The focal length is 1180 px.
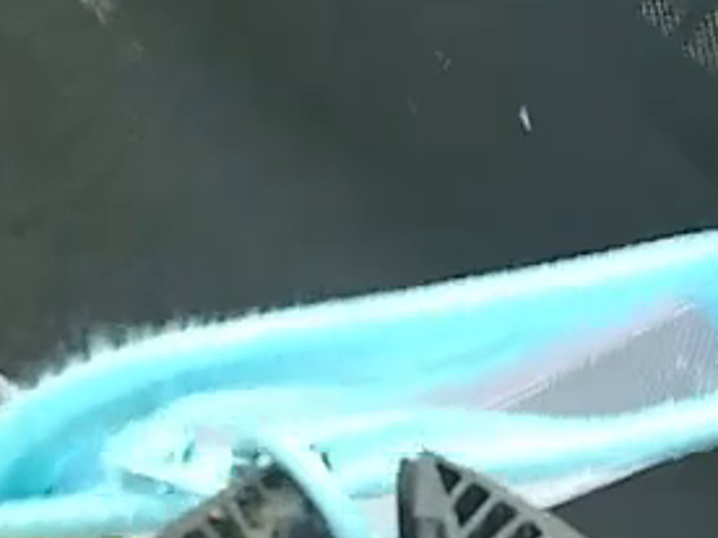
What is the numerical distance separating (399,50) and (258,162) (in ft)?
0.31

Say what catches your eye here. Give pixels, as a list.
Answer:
- pouch (492, 354)

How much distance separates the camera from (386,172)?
0.46 m

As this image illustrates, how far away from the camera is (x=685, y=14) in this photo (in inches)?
21.18

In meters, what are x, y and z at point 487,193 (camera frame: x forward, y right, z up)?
(0.464, 0.051, 0.030)

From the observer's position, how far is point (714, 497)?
413mm

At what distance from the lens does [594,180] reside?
1.595 ft

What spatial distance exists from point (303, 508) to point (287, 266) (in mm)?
296

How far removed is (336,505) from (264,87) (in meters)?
0.35

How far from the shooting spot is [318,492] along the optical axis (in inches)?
4.86

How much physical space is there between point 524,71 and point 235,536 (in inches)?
16.46

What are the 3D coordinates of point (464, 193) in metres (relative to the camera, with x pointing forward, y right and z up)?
(0.461, 0.041, 0.030)

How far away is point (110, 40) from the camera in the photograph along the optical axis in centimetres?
45.2

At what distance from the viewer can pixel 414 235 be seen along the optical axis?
0.44 meters

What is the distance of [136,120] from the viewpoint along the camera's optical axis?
17.10 inches
